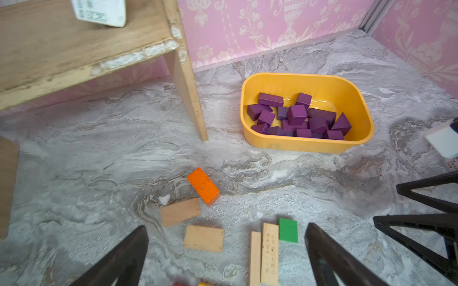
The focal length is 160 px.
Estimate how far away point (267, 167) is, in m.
0.329
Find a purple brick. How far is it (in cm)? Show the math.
Location: (272, 100)
Opposite edges: (259, 97), (283, 103)
Size in pixels = √((283 − 259)² + (103 − 97)²) = 25 px
Real size ≈ 5.8 cm
Distance from the camera = focal length × real size ÷ size in pixels = 160 × 5.8 ÷ 25 = 37.1 cm
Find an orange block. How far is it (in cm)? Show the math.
Location: (204, 186)
Opposite edges: (193, 171), (215, 200)
Size in pixels = √((215 − 193)² + (200 − 171)²) = 36 px
Real size ≈ 6.3 cm
Distance from the camera = focal length × real size ÷ size in pixels = 160 × 6.3 ÷ 36 = 28.0 cm
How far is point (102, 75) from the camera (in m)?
0.168
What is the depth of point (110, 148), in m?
0.359
